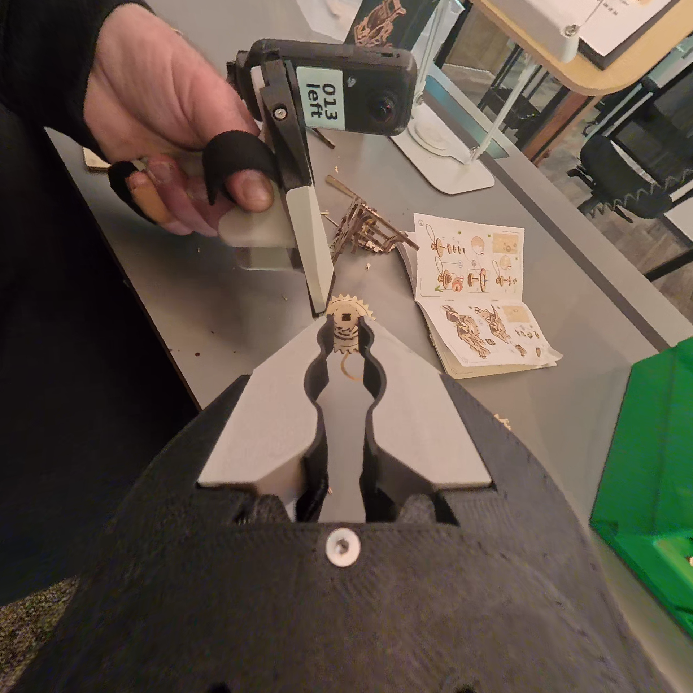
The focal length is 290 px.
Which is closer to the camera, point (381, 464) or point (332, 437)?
point (381, 464)

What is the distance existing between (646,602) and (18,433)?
47.1 cm

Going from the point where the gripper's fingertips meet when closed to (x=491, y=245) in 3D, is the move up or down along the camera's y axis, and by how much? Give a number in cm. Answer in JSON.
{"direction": "up", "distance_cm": 10.2}

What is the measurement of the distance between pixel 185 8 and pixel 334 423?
57.8 centimetres

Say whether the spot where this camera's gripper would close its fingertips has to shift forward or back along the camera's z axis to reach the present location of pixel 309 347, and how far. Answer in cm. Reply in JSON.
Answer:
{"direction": "back", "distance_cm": 4.6}

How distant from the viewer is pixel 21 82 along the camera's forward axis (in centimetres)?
15.6

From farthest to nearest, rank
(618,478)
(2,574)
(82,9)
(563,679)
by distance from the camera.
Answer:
(618,478) > (2,574) > (82,9) > (563,679)

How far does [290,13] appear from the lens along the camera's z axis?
19.78 inches

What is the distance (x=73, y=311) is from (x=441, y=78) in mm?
823

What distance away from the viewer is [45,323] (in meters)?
0.186

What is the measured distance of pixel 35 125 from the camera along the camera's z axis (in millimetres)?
237

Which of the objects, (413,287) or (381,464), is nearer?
(381,464)

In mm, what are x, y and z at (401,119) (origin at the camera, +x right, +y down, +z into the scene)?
(39, -160, 205)

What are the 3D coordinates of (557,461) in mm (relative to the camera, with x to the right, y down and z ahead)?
(195, 107, 269)

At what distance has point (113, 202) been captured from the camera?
0.739 feet

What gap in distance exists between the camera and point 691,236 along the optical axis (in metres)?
3.092

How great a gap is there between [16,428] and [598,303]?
64.1 centimetres

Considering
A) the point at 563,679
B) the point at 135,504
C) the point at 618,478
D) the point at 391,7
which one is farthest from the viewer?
the point at 391,7

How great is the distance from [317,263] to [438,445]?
0.378 ft

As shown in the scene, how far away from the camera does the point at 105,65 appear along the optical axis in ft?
0.497

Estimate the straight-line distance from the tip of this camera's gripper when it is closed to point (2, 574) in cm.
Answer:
26.0

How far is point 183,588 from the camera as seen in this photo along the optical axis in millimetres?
45

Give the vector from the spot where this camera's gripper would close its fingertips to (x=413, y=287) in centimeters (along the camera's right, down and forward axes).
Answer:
(6.8, -4.6, 14.5)

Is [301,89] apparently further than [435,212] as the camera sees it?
No

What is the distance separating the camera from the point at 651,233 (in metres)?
2.942

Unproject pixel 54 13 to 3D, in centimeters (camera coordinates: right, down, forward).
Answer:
(-14.3, -16.3, 14.2)

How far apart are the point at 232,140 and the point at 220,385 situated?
140mm
